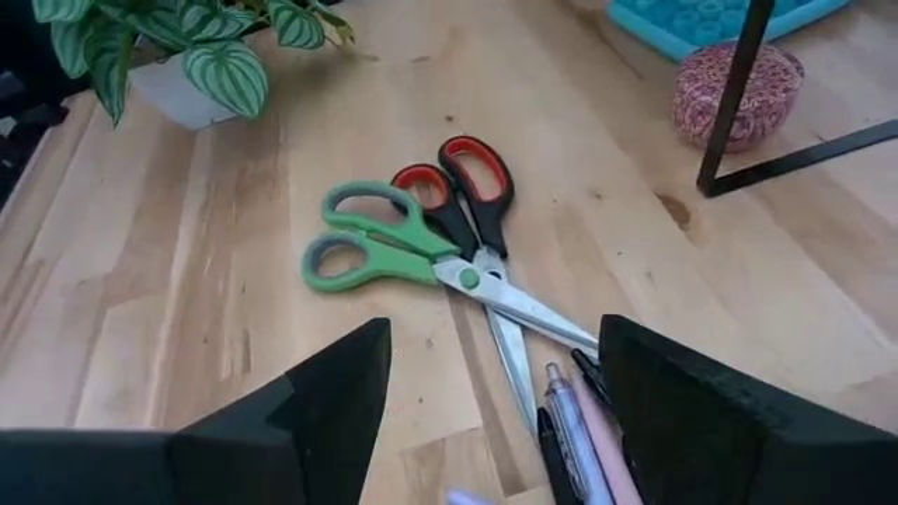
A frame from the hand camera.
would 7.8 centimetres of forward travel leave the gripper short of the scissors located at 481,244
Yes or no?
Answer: Yes.
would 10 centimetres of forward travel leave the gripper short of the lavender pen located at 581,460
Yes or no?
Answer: No.
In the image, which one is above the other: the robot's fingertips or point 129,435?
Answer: The robot's fingertips.
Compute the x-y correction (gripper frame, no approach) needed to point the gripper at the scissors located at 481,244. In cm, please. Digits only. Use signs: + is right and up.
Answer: [0.7, -3.0]
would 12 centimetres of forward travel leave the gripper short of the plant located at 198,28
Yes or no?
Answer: Yes.
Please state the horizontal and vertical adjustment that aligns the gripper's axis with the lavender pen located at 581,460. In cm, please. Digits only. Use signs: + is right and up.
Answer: [4.2, -8.5]
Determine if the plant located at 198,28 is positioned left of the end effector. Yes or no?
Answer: Yes.
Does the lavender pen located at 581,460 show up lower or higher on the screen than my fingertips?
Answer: Lower.
